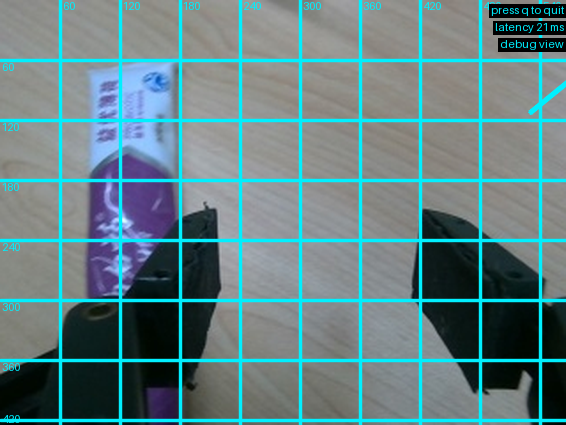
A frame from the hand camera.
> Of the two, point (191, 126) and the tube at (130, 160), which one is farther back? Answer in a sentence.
Between point (191, 126) and the tube at (130, 160), the greater distance from the camera belongs to point (191, 126).
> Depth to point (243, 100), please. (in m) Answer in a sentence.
In this image, the depth of point (243, 100) is roughly 0.201 m.
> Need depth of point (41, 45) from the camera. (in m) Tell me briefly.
The z-distance from the camera to point (41, 45) is 0.213 m.
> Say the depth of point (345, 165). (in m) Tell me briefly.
Along the camera's viewing axis, point (345, 165) is 0.188 m out.
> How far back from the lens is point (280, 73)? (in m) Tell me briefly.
Point (280, 73) has a depth from the camera of 0.209 m.
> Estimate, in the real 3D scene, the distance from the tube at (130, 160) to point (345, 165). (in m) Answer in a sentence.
The Euclidean distance from the tube at (130, 160) to point (345, 165) measures 0.099 m.
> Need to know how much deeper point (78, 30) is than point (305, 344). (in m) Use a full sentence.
The distance from the camera to point (78, 30) minus the distance to point (305, 344) comes out to 0.062 m.
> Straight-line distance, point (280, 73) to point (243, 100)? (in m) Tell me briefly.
Straight-line distance, point (280, 73) to point (243, 100): 0.027 m.
